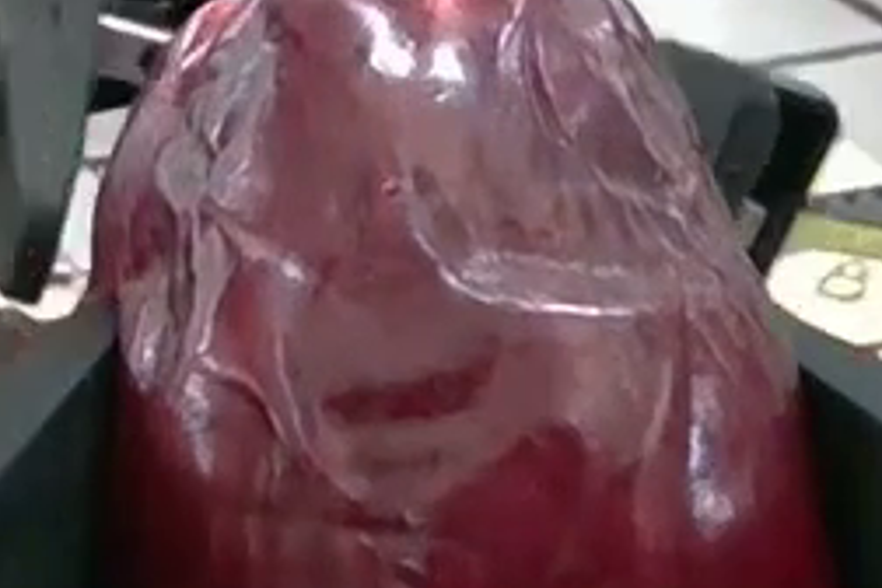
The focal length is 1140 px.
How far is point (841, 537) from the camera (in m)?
0.084
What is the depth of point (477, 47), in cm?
9.2
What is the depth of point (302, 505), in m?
0.079
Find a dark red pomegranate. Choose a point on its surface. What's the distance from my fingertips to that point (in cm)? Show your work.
Where the fingertips would meet: at (437, 352), depth ≈ 10.9 cm
Dark red pomegranate: at (467, 547), depth ≈ 7.7 cm
Ahead = object depth - fingertip depth = 7.7 - 10.9 = -3.2 cm
Right of the fingertips ≈ -0.1 cm
Down from the fingertips ≈ 0.8 cm
Straight-line distance = √(ahead² + right² + down²) = √((-3.2)² + (-0.1)² + 0.8²) = 3.3 cm
